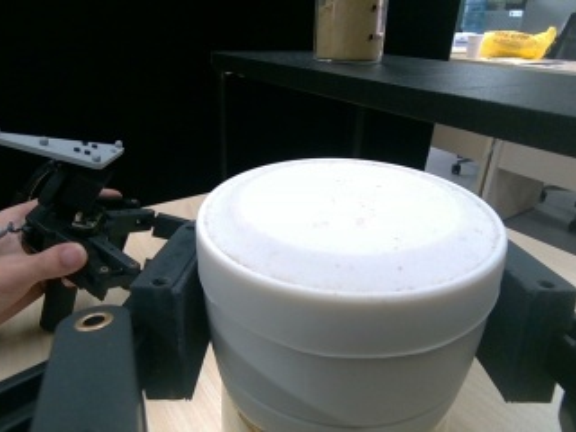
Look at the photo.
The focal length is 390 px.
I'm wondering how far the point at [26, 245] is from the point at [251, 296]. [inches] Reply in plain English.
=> The segment joining the point at [251, 296] and the point at [26, 245] has a length of 13 in.
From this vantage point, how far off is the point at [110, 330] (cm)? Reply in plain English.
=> The z-distance from the camera to the point at [110, 330] is 7 cm.
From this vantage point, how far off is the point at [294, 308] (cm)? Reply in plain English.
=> Seen from the camera, the point at [294, 308] lies at a depth of 6 cm.
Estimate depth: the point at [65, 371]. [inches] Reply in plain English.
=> The point at [65, 371] sits 2 in from the camera.
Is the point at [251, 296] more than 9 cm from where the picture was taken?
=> no
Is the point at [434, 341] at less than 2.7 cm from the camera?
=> no
